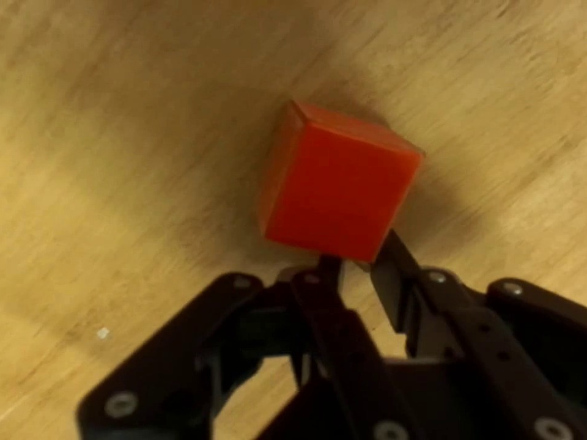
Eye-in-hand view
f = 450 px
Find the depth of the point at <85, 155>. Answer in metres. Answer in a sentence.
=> The point at <85, 155> appears at a camera distance of 0.136 metres.
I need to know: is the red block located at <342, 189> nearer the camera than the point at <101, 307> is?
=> Yes.
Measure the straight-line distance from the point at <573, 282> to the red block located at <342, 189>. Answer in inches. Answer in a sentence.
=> The red block located at <342, 189> lies at a distance from the point at <573, 282> of about 5.5 inches.
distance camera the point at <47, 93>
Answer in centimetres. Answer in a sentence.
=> Relative to the camera, the point at <47, 93> sits at a depth of 12.7 centimetres.
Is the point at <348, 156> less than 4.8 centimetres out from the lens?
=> No.
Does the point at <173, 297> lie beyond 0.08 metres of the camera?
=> Yes.
